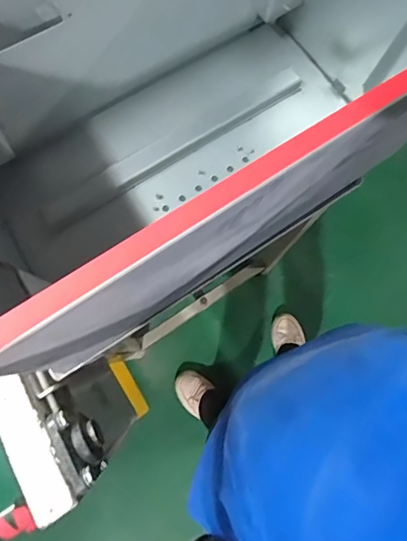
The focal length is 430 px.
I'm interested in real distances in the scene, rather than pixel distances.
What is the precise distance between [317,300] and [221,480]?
0.959 metres

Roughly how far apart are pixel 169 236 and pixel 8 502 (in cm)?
43.0

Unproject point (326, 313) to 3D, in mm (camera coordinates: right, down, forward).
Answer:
(386, 106, 1395)

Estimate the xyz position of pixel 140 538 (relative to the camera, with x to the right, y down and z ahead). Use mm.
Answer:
(-160, 655, 1275)

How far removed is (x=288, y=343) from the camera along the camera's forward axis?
1.234 m

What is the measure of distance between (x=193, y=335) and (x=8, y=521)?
765 millimetres

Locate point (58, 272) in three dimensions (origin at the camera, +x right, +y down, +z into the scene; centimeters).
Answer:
(-18.6, -0.8, 56.9)

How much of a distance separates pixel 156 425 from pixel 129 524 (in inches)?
9.40

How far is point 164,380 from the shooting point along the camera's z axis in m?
1.280

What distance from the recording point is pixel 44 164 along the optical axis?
62.9 centimetres

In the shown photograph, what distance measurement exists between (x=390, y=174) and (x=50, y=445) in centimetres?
108.0

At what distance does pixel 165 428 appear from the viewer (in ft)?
4.207

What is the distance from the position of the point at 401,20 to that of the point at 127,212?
447 mm

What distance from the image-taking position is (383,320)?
56.22 inches

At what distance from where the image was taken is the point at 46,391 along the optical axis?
0.572m

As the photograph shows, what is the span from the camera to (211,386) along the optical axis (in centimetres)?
123.2

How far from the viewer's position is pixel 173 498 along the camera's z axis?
1302 mm

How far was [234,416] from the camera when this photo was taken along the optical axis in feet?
1.598
